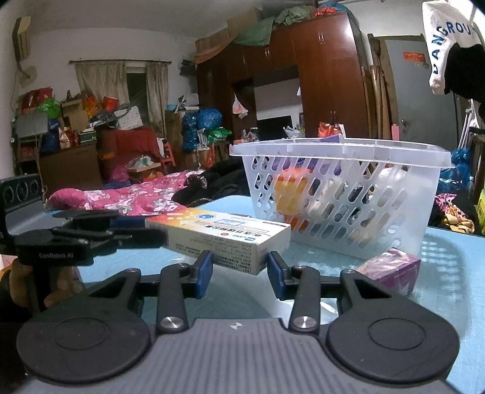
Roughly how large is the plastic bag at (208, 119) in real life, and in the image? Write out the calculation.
True size ≈ 37.1 cm
Edge pixels: (197, 119), (222, 119)
Apparent size = 222 - 197 = 25 px
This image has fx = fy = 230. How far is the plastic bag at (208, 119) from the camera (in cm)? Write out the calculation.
Distance from the camera = focal length * true size / apparent size = 230 * 37.1 / 25 = 341.3 cm
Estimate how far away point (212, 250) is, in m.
0.15
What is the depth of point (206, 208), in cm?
47.9
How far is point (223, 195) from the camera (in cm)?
118.6
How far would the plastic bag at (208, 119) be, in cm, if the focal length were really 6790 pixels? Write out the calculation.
Distance from the camera = focal length * true size / apparent size = 6790 * 37.1 / 25 = 10076.4 cm
